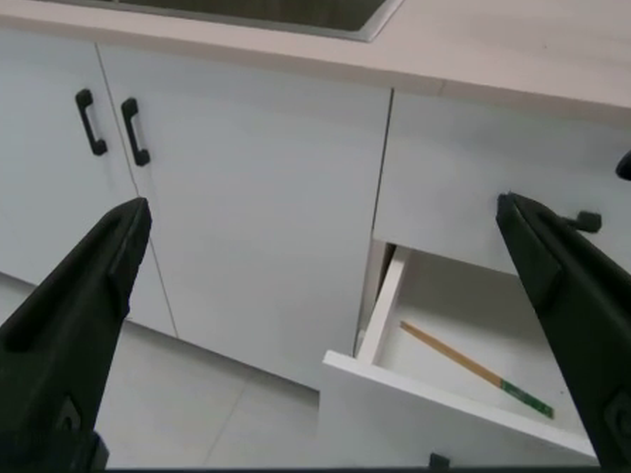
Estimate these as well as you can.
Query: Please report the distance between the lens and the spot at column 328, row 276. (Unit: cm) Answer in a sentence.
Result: That's 69 centimeters.
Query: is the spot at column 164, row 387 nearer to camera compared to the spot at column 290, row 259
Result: No
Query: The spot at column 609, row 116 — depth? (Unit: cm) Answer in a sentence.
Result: I'd say 42 centimeters.
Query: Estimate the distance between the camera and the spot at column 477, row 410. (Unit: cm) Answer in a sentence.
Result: It's 46 centimeters away.
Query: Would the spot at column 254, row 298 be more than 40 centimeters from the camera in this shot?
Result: Yes
